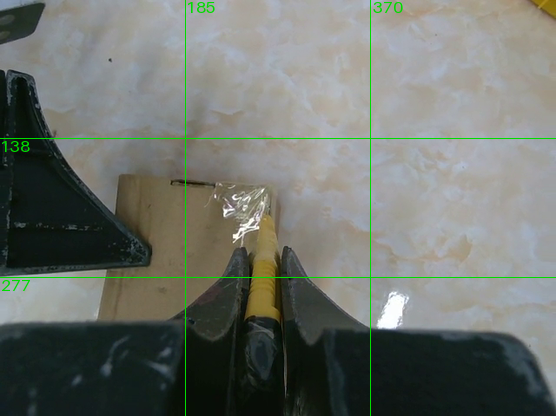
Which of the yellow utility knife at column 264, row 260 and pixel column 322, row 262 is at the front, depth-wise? the yellow utility knife at column 264, row 260
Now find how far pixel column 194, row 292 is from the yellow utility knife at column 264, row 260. 4.0in
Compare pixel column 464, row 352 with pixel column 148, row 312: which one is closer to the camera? pixel column 464, row 352
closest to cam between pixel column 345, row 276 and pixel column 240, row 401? pixel column 240, row 401
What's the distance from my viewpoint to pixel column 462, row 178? 10.6in
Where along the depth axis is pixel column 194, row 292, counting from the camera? 8.4in
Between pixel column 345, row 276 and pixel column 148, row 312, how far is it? 5.7in
